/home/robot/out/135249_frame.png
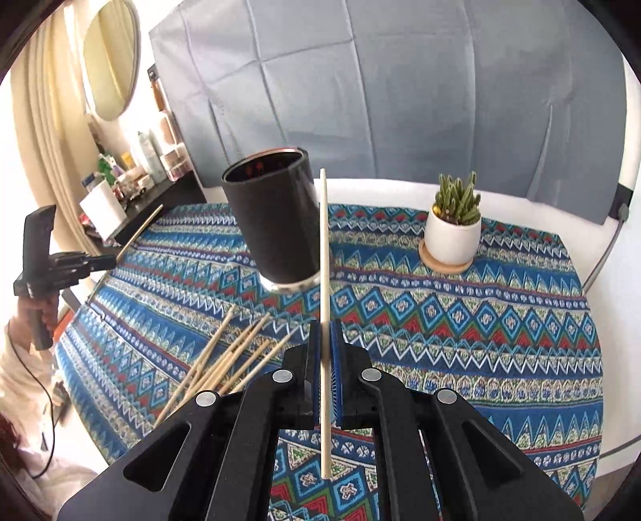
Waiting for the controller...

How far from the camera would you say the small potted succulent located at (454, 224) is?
Estimated at 26.7 cm.

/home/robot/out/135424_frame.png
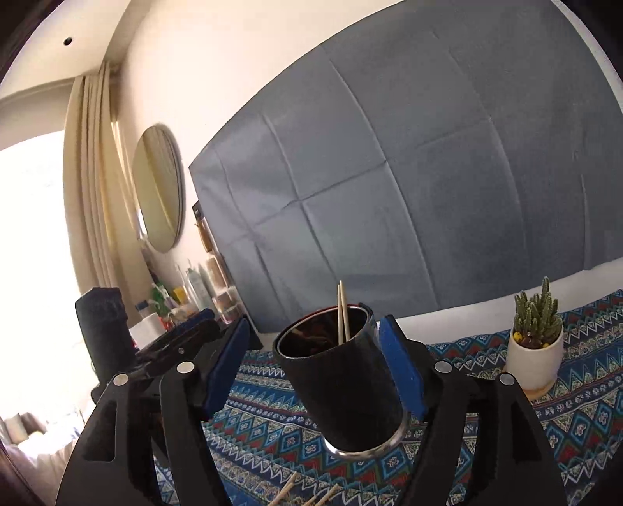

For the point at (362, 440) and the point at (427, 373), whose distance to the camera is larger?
My answer is the point at (362, 440).

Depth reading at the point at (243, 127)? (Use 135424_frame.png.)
About 52.9 cm.

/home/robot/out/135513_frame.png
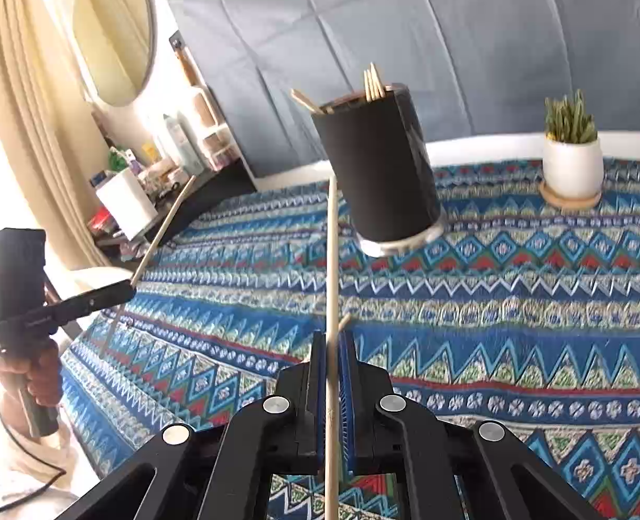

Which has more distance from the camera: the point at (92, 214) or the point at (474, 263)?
The point at (92, 214), by depth.

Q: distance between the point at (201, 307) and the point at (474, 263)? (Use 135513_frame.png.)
I'd say 34.0 cm.

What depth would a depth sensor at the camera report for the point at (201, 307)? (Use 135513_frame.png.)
Its depth is about 41.4 cm.

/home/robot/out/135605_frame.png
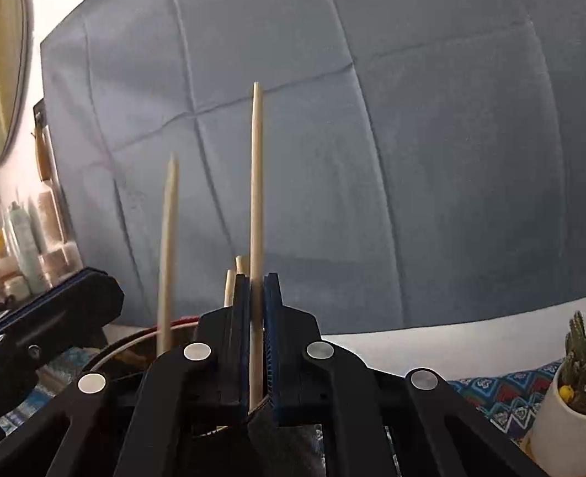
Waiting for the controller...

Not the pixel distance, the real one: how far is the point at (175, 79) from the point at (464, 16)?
approx 36.3 cm

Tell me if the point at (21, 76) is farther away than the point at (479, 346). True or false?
True.

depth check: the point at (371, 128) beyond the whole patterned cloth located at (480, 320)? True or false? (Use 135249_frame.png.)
True.

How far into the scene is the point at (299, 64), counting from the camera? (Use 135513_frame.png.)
The camera is 56.9 cm from the point at (299, 64).

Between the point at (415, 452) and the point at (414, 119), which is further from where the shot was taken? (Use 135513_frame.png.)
The point at (414, 119).

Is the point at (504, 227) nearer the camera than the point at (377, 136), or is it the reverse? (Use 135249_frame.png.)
That would be the point at (504, 227).

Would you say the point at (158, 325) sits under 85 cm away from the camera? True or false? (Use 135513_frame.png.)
True.

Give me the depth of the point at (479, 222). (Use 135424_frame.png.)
32.8 cm from the camera.

